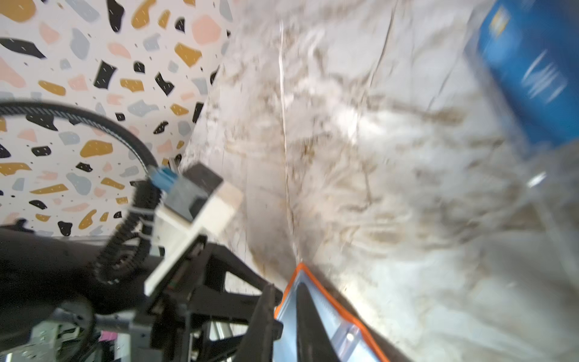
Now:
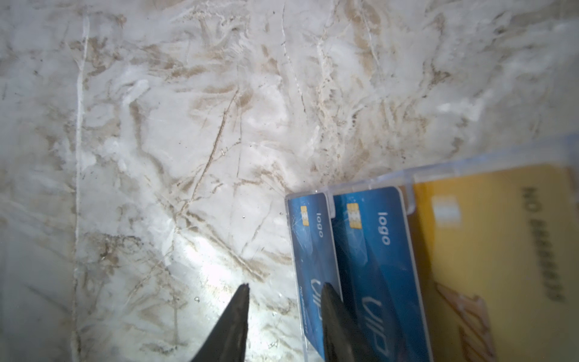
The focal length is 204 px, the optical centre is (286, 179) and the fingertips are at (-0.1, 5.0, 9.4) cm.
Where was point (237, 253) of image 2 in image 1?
[424, 109]
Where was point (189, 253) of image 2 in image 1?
[373, 128]
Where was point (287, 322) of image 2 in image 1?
[502, 151]
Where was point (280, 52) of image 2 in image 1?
out of view
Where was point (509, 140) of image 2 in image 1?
out of view
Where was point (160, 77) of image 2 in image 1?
[333, 22]
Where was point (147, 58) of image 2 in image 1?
[322, 17]
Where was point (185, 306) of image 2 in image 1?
[375, 168]
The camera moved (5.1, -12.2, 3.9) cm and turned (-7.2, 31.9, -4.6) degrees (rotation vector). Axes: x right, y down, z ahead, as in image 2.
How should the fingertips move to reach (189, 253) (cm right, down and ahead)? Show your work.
Same point in image 1: (373, 128)
Lens distortion: small
With the camera's turn undone = (373, 128) rotated by (7.2, -31.9, 4.6) degrees = (260, 107)
Disparity in y = 107 - 253 = -146 px
Pixels from centre = 107 - 179 = -72 px
Depth = (focal length · move down - pixels from centre · move ahead) / disparity = (204 · (-12.2) - (-72) · 3.9) / (-146) = (-2488.8 - (-280.8)) / (-146) = -2208 / (-146) = 15.1 cm
Right of the camera ≈ -7.1 cm
Down from the camera ≈ 5.2 cm
Offset = (right, down, depth) - fingertips = (-7.1, 5.2, 15.1) - (-0.1, 5.0, 9.4) = (-7.0, 0.2, 5.7) cm
Between the fingers? no
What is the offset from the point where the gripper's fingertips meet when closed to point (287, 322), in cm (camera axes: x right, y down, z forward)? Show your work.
Same point in image 1: (502, 151)
Lens distortion: small
With the camera's turn undone = (502, 151) rotated by (7.2, -31.9, 4.6) degrees = (343, 145)
Disparity in y = 145 - 322 = -177 px
Pixels from centre = 145 - 179 = -34 px
Depth = (focal length · move down - pixels from centre · move ahead) / disparity = (204 · (-12.2) - (-34) · 3.9) / (-177) = (-2488.8 - (-132.6)) / (-177) = -2356.2 / (-177) = 13.3 cm
Right of the camera ≈ 0.1 cm
Down from the camera ≈ 8.7 cm
Offset = (right, down, depth) - fingertips = (0.1, 8.7, 13.3) - (-0.1, 5.0, 9.4) = (0.2, 3.7, 3.9) cm
Between the fingers? no
